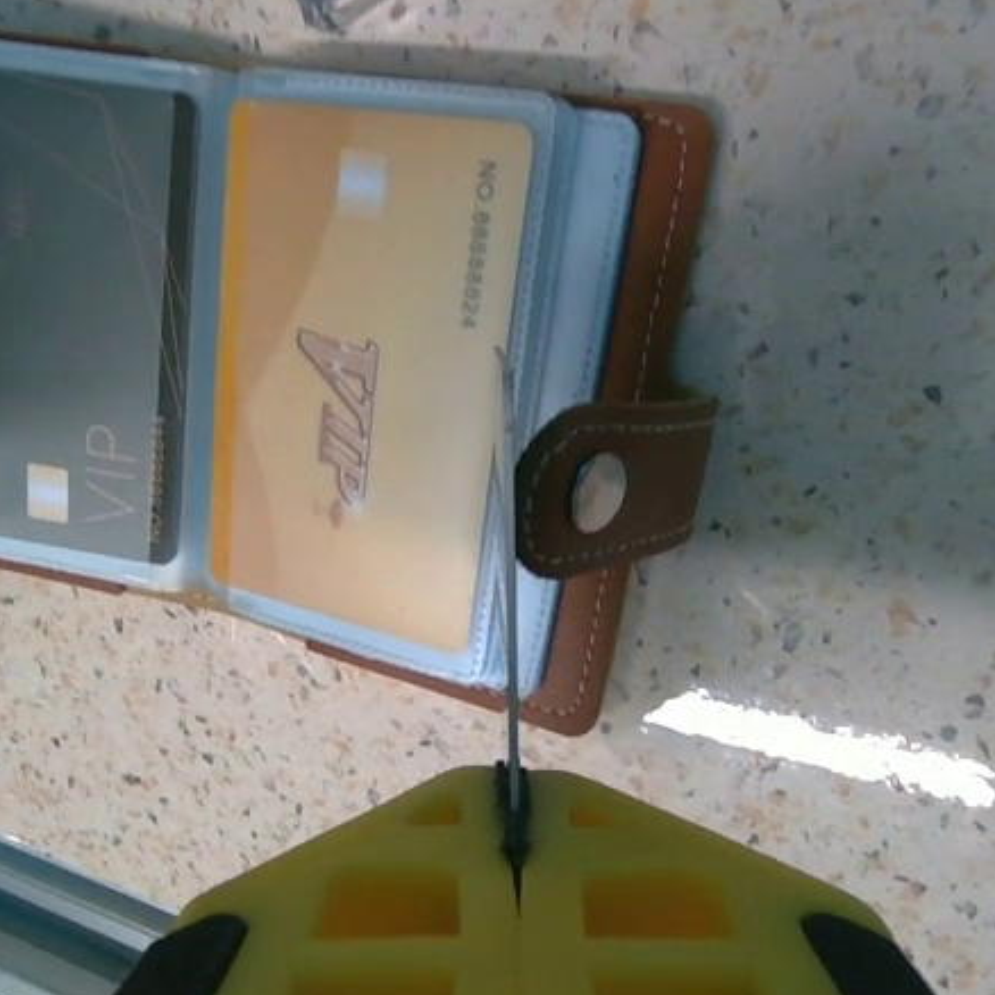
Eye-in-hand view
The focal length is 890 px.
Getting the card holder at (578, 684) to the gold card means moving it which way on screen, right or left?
left
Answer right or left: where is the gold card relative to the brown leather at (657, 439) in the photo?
left
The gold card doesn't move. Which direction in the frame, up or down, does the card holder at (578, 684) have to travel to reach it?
up
